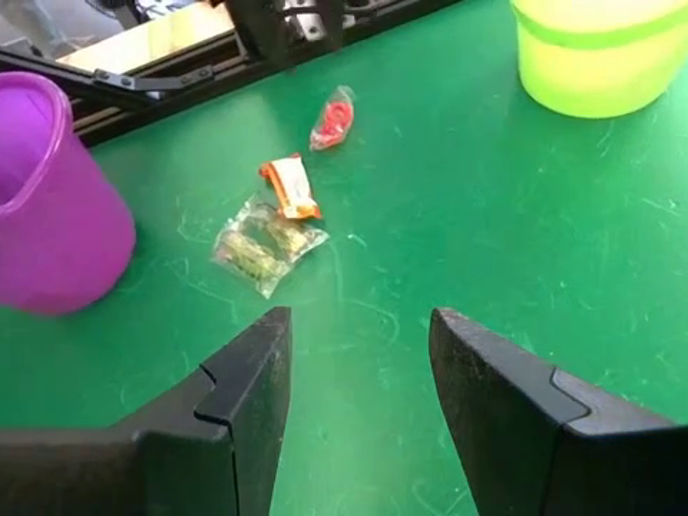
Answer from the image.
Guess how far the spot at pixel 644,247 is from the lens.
I'd say 30.4 cm.

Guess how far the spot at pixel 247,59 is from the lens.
I'd say 45.8 cm.

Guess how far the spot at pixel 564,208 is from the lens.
I'd say 32.9 cm.

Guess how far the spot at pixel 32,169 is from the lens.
I'd say 37.4 cm.

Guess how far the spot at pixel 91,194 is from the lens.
I'd say 31.9 cm.

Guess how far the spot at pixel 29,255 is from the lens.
I'd say 28.6 cm.

